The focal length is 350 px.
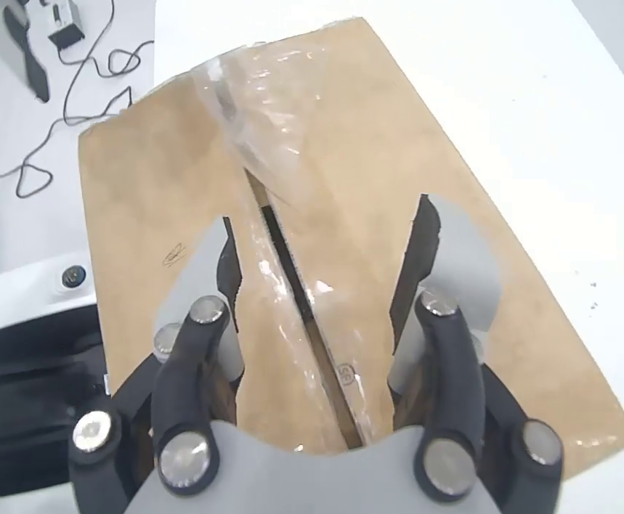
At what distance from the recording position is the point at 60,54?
1.393 metres

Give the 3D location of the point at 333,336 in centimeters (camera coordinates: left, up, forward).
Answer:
(-0.9, -4.0, 18.0)

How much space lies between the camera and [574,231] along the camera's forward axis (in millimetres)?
338

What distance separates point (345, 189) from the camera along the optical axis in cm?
20.6

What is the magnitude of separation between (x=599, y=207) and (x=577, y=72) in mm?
184

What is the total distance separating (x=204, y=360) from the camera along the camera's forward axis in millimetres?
79

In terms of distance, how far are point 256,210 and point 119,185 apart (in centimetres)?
10.4

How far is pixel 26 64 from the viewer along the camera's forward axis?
0.138 m

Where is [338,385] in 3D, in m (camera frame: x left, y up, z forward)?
(-0.012, -0.062, 0.173)

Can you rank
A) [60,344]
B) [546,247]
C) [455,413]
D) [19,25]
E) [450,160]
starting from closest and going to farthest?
[455,413] < [19,25] < [450,160] < [546,247] < [60,344]

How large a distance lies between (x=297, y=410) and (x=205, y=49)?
0.510 meters

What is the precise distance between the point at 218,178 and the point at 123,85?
4.608ft

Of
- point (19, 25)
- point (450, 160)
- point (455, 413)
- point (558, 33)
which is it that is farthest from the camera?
point (558, 33)

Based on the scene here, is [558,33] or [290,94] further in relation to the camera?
[558,33]

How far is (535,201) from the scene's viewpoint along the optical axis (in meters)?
0.353

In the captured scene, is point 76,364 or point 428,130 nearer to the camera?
point 428,130

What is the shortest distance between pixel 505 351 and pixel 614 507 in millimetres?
249

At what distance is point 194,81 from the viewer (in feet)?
0.786

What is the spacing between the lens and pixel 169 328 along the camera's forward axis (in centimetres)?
9.2

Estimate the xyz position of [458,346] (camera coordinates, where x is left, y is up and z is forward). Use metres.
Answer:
(-0.031, -0.020, 0.076)

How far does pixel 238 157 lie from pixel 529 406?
208mm

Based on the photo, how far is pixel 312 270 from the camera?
19.2 cm

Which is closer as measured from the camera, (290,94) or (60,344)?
(290,94)
